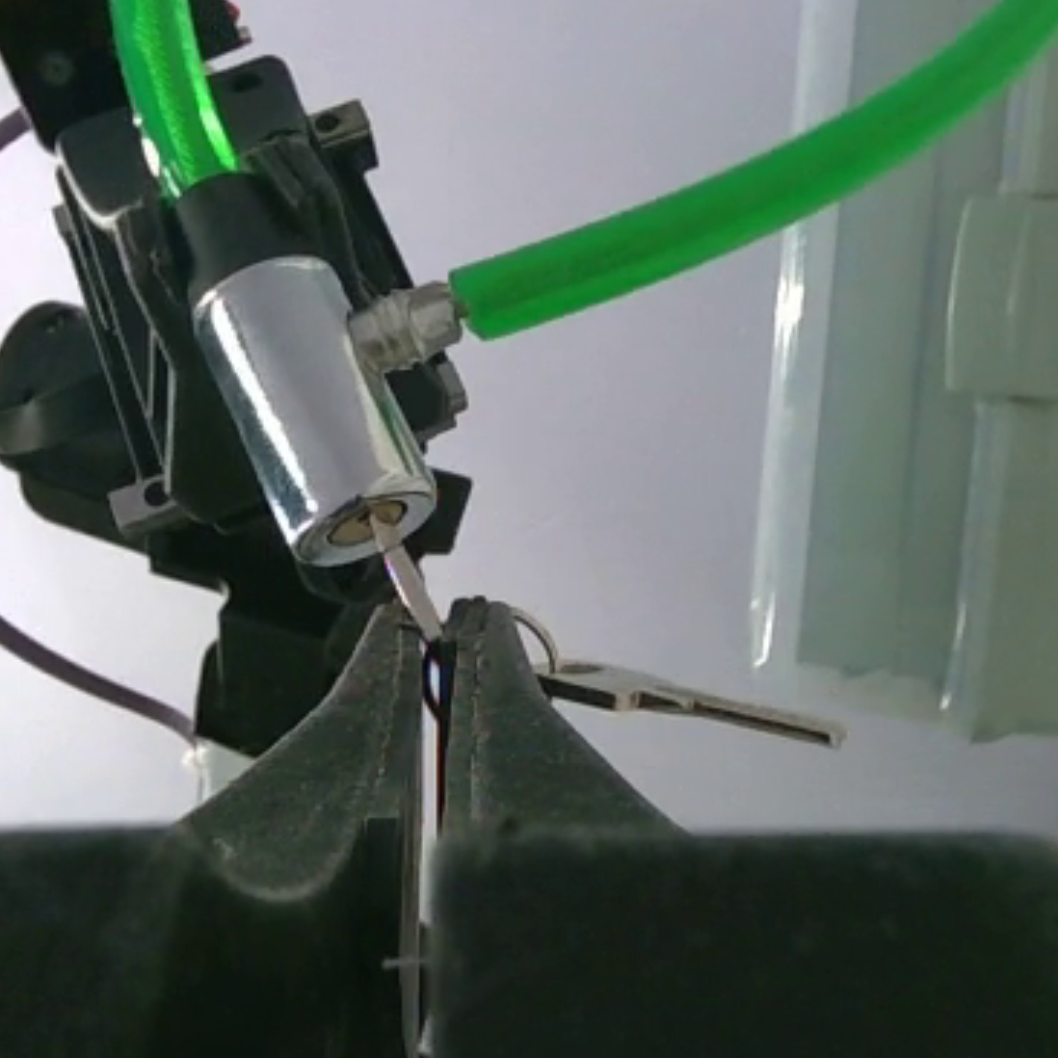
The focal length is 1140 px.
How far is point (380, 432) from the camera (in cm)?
15.7
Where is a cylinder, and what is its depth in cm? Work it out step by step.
Position in the image: (330, 443)
Edge pixels: (242, 269), (377, 544)
Size in pixels = √((377 − 242)² + (544 − 269)²) = 306 px
Physical size ≈ 4.3 cm
Depth = focal length × physical size ÷ size in pixels = 1140 × 4.3 ÷ 306 = 16.0 cm
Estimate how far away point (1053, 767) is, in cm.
73.4
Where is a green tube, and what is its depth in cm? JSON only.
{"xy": [573, 270], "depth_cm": 15.4}
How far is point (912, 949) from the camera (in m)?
0.031
